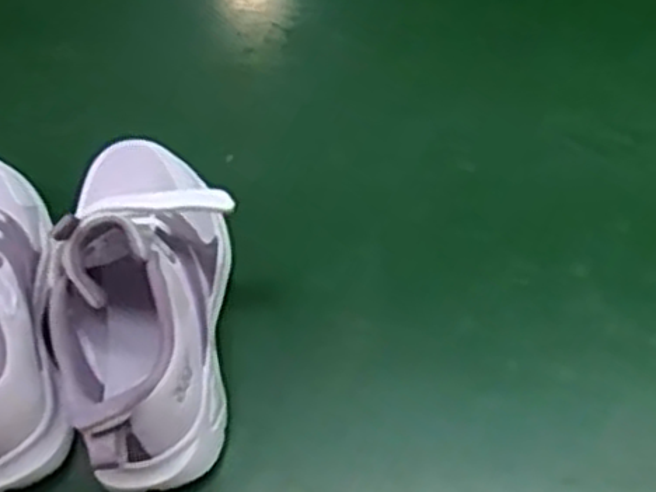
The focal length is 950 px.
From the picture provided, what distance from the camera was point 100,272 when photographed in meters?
0.541

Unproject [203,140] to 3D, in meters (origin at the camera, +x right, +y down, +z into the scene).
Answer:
(-0.082, -0.070, 0.635)

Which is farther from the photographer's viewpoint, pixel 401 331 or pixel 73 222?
pixel 401 331

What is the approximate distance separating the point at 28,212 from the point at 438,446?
277 mm

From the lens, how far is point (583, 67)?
611 mm

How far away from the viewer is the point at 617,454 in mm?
487

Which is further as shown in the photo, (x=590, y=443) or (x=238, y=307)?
(x=238, y=307)

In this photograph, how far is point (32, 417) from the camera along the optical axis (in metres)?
0.527

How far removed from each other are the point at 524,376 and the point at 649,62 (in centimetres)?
23.7

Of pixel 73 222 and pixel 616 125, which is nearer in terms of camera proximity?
pixel 73 222

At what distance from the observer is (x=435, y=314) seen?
0.540 metres

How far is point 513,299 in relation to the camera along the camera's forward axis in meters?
0.536

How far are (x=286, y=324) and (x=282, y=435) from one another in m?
0.064

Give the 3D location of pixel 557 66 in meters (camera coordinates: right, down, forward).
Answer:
(0.151, -0.118, 0.613)

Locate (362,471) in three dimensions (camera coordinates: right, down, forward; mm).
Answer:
(19, 118, 507)

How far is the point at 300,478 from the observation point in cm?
50.9

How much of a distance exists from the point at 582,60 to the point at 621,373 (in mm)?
220

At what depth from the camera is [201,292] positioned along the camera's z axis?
0.527m

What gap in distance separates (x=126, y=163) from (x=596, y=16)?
32.7 cm

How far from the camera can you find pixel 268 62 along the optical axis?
0.650 m

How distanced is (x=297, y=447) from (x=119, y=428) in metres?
0.105
